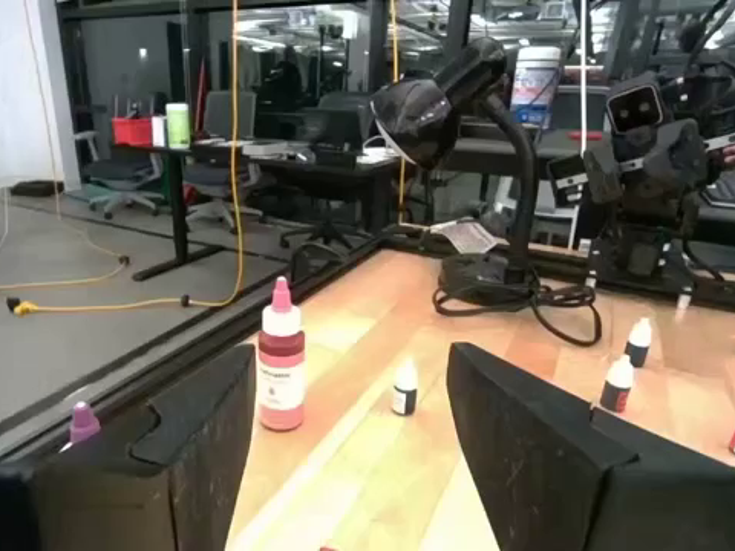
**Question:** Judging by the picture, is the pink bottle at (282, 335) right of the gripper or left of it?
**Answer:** left

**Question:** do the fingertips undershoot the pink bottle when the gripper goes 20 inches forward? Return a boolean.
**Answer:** false

